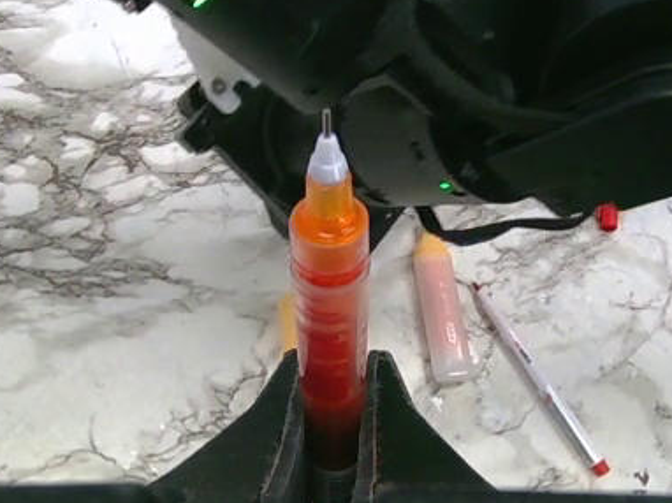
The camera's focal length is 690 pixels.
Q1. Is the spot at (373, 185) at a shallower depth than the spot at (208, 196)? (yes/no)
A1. Yes

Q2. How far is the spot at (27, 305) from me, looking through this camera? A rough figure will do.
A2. Close to 374 mm.

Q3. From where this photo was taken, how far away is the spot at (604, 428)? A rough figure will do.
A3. Maybe 404 mm.

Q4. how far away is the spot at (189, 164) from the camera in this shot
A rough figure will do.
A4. The camera is 427 mm from the spot at (189, 164).

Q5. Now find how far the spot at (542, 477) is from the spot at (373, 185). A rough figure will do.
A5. They're about 240 mm apart.

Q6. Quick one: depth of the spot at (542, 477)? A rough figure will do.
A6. About 384 mm from the camera.

